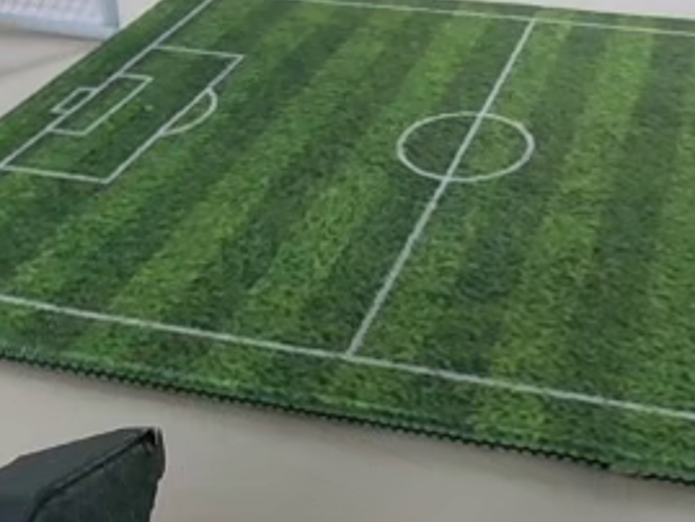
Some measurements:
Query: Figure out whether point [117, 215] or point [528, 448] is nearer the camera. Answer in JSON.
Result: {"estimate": "point [528, 448]"}
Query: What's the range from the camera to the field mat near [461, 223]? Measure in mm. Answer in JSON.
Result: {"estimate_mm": 217}
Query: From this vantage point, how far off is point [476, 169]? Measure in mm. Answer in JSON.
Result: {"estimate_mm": 237}
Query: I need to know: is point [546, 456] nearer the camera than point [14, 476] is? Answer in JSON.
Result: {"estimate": false}
